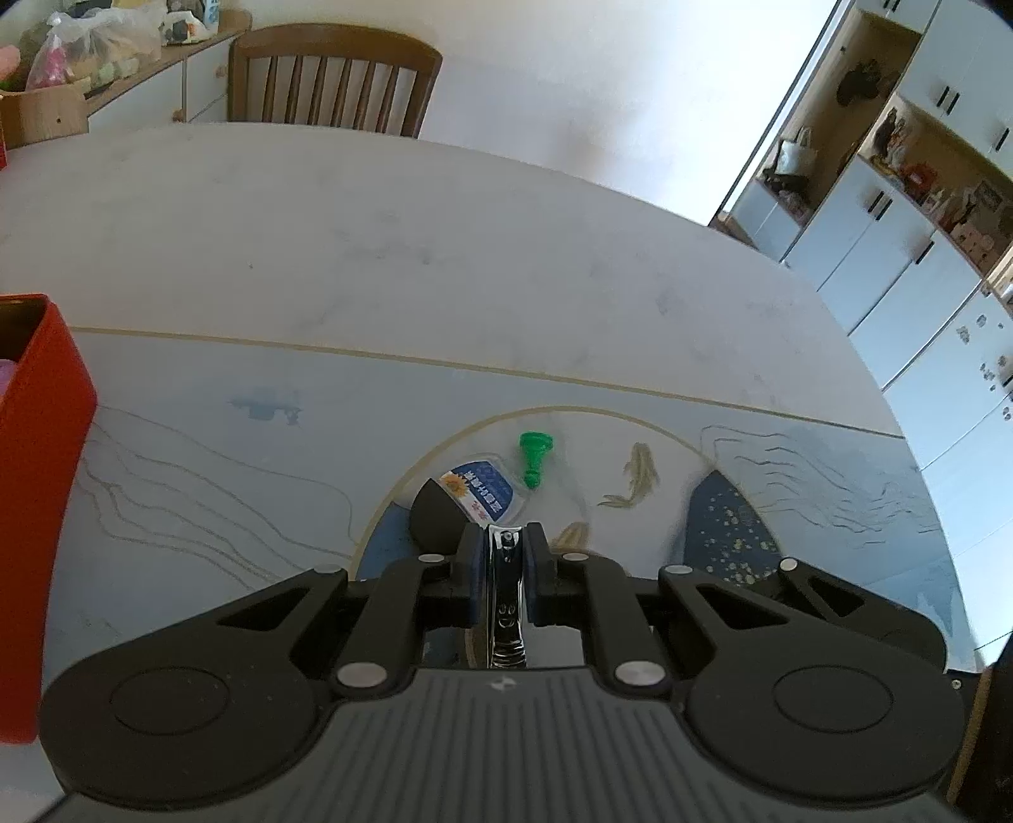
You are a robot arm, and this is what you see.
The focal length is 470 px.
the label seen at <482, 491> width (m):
0.029
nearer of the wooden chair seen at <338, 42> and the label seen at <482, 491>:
label
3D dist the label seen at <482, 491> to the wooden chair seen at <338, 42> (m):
0.990
